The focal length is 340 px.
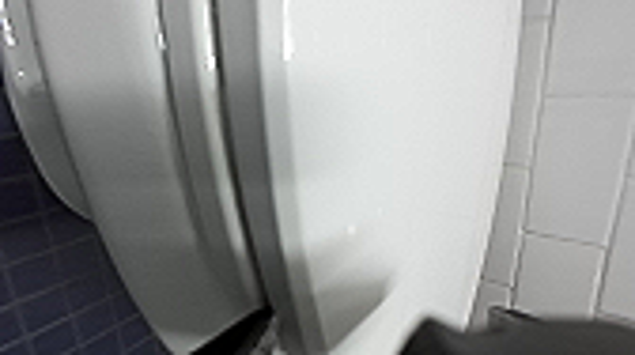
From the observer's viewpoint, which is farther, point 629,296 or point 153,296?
point 629,296

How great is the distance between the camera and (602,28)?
1.081 ft

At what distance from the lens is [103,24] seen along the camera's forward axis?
101mm

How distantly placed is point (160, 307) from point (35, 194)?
39.6cm

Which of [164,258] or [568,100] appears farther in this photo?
[568,100]

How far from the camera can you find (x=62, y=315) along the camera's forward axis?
464mm

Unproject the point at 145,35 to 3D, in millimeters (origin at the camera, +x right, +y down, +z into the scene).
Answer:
(-49, -45, 99)

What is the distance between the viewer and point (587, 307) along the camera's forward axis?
0.369 m

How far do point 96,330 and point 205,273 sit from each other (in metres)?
0.500

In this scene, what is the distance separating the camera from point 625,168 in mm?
336

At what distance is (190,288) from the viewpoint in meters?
0.138

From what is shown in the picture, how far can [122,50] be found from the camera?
0.102 meters

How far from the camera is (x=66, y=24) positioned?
0.350ft

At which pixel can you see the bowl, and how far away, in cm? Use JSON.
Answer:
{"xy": [100, 171], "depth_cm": 12.5}

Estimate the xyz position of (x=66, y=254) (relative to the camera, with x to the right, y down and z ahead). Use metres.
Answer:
(-0.337, 0.092, 0.459)

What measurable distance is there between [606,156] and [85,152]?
44.2cm

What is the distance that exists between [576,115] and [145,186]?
1.359 feet

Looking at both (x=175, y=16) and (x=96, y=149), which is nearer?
(x=175, y=16)
